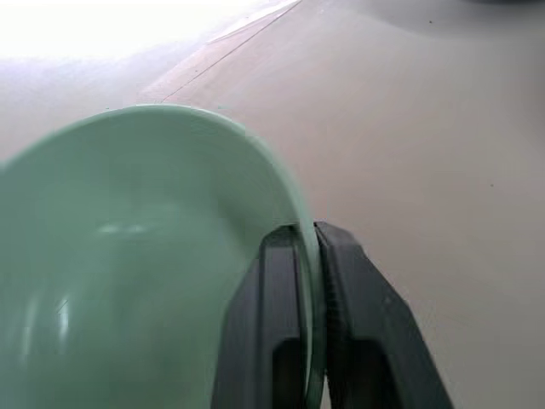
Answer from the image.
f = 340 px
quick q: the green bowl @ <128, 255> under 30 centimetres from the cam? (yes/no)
yes

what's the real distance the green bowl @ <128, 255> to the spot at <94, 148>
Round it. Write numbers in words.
four centimetres

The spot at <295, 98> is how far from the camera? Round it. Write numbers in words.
twenty centimetres

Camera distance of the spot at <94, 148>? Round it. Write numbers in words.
thirteen centimetres

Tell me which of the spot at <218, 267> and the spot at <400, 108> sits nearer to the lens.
the spot at <218, 267>

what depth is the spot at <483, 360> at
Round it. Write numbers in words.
ten centimetres

